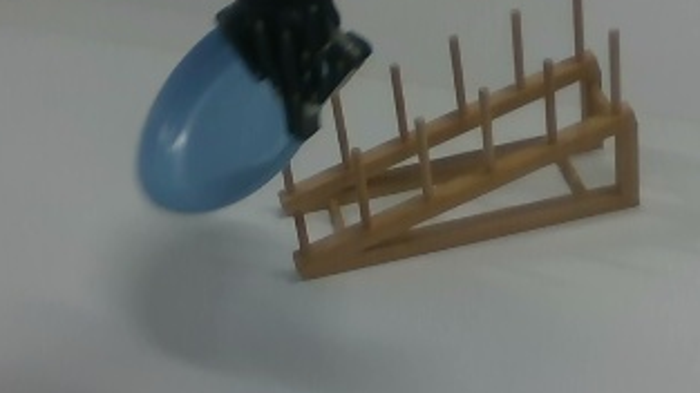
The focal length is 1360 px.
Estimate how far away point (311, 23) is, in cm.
92.4
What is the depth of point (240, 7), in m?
0.966
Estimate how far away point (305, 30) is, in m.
0.932
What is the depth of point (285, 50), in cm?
94.9
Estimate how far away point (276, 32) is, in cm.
95.4
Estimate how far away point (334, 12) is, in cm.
92.9
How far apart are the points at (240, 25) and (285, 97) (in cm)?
6.1
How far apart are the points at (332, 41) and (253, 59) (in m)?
0.081
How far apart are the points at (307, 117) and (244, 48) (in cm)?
6.8
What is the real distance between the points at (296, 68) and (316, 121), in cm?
5.9
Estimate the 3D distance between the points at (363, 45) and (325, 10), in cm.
3.6
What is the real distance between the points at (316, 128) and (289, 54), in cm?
7.4
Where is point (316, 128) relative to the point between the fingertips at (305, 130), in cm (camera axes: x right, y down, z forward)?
0.9, -0.1, -1.6
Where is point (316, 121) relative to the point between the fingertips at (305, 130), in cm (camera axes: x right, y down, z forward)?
0.9, -0.6, -1.9
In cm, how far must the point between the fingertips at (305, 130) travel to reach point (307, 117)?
2.4
